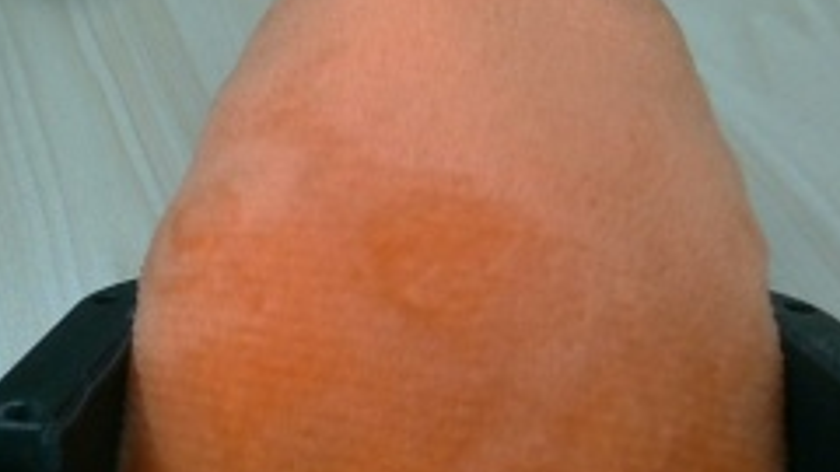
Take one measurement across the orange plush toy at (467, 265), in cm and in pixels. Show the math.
True size ≈ 5.9 cm
Edges: (148, 265), (764, 265)
Size in the image = 764 - 148 = 616 px
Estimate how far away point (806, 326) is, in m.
0.080
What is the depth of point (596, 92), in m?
0.069
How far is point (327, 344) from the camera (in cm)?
6.1
